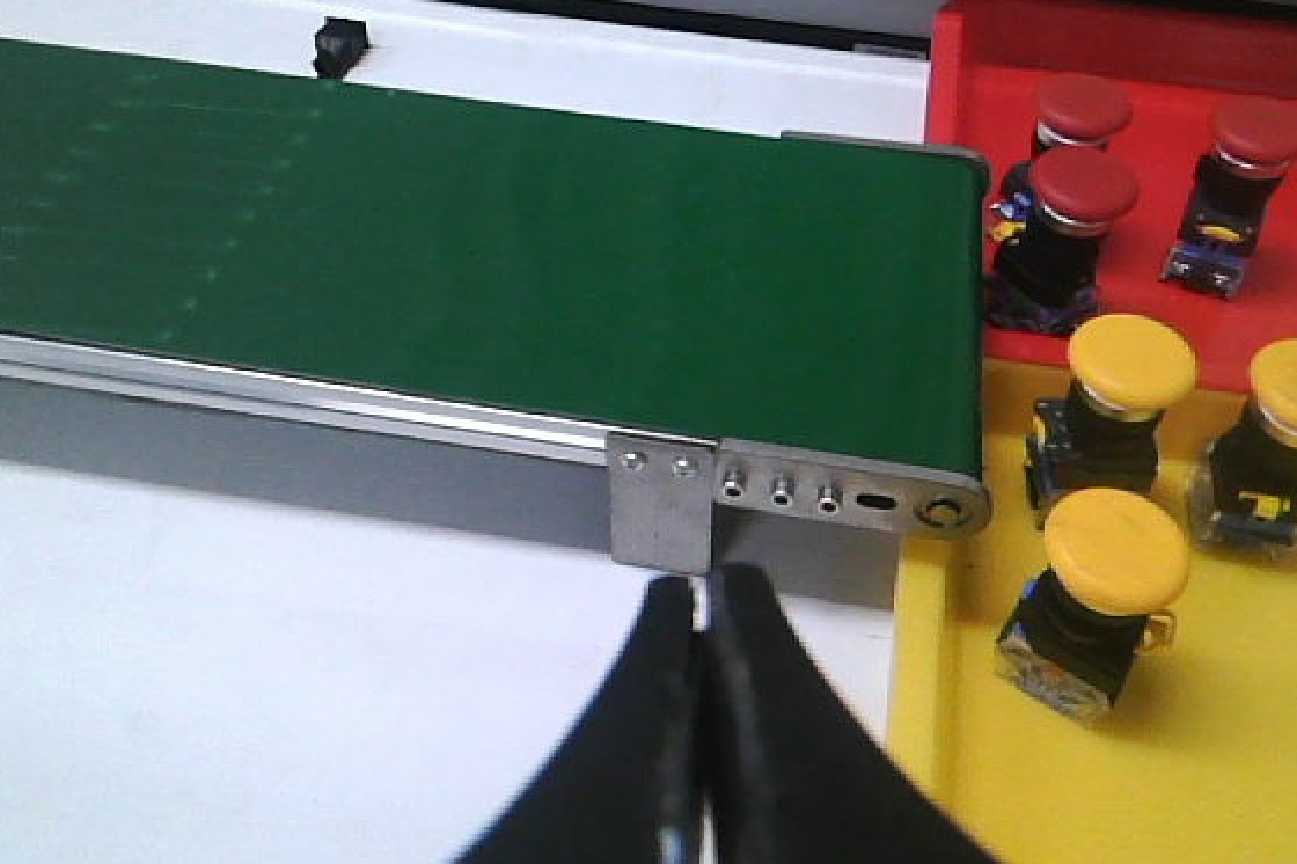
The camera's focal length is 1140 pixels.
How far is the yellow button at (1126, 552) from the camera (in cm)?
29.7
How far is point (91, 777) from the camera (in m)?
0.337
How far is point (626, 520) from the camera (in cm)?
36.7
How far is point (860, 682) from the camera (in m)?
0.361
